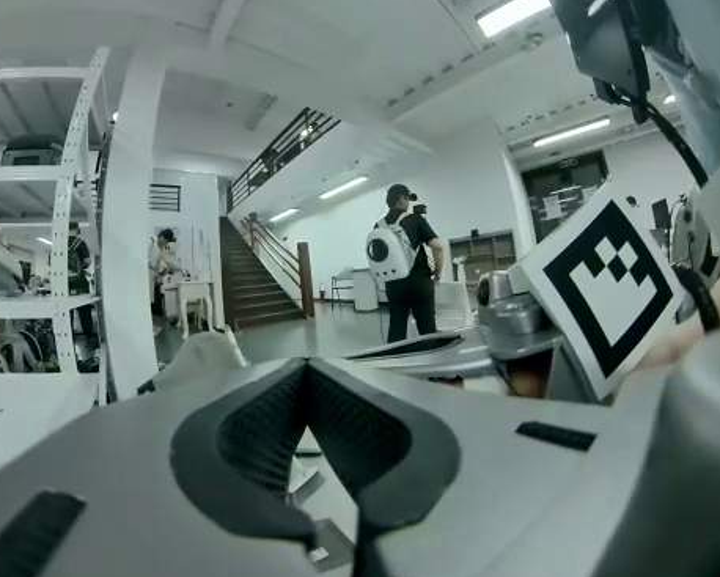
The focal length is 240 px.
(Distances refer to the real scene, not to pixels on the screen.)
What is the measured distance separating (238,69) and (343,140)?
2087 millimetres

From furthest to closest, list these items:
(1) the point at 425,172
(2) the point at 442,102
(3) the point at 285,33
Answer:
(1) the point at 425,172
(2) the point at 442,102
(3) the point at 285,33

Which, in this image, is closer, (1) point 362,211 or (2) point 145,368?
(2) point 145,368

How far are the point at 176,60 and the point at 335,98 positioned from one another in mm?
1431

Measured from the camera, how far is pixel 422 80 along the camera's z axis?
1.91 m

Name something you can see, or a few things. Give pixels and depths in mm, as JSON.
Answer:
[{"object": "backpack", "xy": [406, 260], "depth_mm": 1818}]

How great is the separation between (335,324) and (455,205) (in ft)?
7.68

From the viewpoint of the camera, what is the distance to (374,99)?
214.1 cm

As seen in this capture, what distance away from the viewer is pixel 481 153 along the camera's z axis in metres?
2.85

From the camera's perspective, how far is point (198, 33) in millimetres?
811

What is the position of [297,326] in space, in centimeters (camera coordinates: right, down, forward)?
(-86.4, 55.5, 332.8)

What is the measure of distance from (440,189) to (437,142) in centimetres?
72.8

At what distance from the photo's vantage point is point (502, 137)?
311.6cm

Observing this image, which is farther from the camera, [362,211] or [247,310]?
[362,211]

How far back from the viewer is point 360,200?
4.04 meters

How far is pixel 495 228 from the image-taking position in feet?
9.65

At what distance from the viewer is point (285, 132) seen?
386.2cm

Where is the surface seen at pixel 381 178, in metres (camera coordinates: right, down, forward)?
(0.409, -1.811, 3.749)
